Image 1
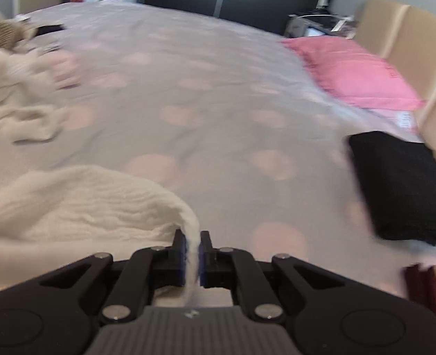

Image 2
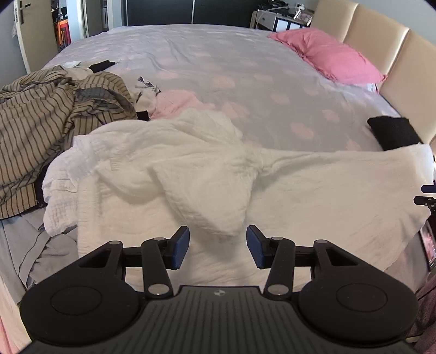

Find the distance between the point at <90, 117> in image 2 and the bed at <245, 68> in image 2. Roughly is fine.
58 cm
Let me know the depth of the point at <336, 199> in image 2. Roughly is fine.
35 cm
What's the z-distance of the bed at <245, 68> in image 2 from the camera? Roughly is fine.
67 cm
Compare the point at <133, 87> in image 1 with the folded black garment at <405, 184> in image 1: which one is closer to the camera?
the folded black garment at <405, 184> in image 1
